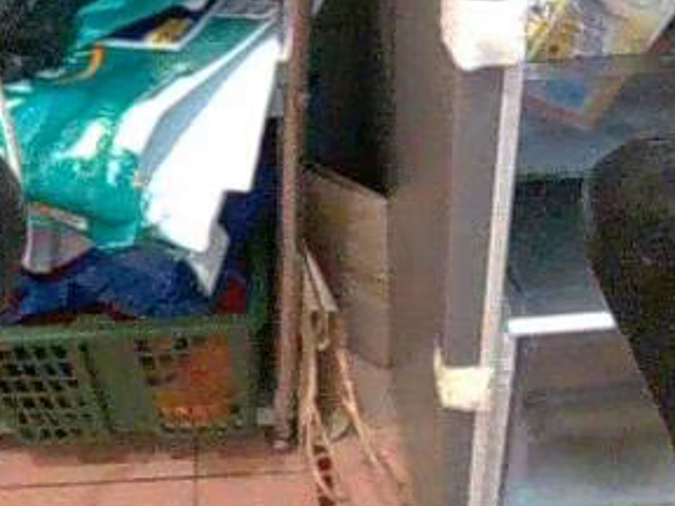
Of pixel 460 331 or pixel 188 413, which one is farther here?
pixel 188 413

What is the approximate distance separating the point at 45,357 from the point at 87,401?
8.0cm

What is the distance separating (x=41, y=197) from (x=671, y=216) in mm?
593

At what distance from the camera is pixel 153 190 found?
0.617 m

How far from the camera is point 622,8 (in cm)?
60.6

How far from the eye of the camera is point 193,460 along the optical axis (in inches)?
39.13

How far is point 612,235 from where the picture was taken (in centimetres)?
10.0

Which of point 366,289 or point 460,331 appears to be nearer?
point 460,331

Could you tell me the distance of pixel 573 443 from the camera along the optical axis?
77.8 centimetres

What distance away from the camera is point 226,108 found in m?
0.647

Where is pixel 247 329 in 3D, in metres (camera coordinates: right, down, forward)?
(-0.080, 0.065, 0.841)

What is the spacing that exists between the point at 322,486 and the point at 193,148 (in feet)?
1.437

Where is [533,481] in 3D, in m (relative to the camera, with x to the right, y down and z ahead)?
(0.151, 0.178, 0.797)

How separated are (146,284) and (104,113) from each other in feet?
0.681

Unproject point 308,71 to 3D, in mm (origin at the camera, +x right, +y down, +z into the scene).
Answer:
(-22, -130, 678)

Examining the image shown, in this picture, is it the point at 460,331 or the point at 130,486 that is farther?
the point at 130,486

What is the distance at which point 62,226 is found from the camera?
2.138 ft

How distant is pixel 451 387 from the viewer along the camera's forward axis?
635mm

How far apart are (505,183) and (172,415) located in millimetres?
519

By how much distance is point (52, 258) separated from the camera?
75.6 cm

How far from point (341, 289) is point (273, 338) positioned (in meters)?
0.077
